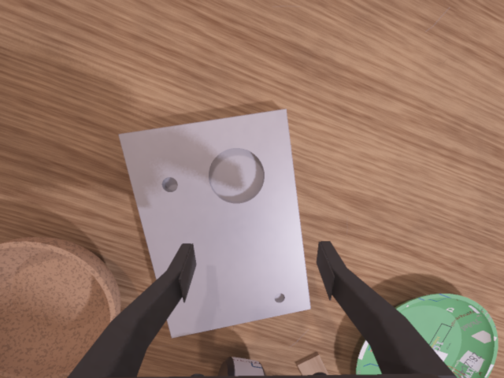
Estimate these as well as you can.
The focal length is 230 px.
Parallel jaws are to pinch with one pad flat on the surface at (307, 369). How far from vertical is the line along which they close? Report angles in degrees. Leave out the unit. 0
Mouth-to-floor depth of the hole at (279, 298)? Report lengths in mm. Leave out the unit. 4
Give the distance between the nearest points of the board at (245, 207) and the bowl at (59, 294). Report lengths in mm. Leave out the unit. 27
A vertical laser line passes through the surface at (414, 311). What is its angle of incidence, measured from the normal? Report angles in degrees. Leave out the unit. 2
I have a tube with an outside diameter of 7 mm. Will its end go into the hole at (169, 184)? Yes
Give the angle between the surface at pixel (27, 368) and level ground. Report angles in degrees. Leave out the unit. 83
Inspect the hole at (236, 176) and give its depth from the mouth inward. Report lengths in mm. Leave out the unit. 8
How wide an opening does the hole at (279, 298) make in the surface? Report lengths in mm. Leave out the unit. 10
